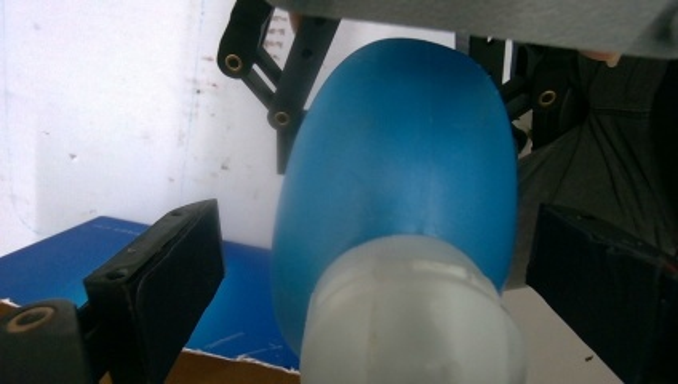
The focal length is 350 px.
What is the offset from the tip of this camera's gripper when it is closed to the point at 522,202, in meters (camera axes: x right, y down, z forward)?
(0.224, 0.005, 0.329)

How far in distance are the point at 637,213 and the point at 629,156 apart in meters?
0.067

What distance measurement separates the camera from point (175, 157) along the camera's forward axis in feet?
1.149

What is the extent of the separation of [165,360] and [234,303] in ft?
0.691

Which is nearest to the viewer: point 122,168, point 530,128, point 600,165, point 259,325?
point 259,325

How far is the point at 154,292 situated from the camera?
0.066 meters

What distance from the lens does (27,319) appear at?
2.25 inches

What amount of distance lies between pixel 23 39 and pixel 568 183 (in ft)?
1.988

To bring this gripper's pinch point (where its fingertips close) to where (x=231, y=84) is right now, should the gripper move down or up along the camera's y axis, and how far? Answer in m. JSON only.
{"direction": "up", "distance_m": 0.111}

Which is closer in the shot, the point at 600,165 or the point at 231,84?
the point at 231,84

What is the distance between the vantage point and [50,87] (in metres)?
0.334

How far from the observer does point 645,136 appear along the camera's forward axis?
38.0 cm

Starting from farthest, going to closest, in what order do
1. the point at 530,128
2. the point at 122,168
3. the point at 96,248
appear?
1. the point at 530,128
2. the point at 122,168
3. the point at 96,248

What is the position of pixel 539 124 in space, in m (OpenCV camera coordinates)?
(0.310, -0.106, 0.534)

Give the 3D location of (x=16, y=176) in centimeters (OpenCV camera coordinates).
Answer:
(-33.5, -1.6, 35.8)

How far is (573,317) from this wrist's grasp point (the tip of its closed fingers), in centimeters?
6.0

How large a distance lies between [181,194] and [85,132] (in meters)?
0.111

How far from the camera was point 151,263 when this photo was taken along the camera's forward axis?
0.223ft

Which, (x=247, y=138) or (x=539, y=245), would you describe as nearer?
(x=539, y=245)

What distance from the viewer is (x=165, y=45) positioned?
323 mm

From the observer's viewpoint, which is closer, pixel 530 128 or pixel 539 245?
pixel 539 245

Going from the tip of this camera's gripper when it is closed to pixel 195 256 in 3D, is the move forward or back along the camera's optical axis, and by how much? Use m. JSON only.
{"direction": "back", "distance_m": 0.029}

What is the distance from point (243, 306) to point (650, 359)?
25.1 centimetres

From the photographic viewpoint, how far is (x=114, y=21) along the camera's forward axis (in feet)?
1.044

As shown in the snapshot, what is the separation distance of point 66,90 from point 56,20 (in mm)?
62

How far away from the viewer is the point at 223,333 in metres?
0.235

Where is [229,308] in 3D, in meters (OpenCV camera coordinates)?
(-0.083, 0.088, 0.263)
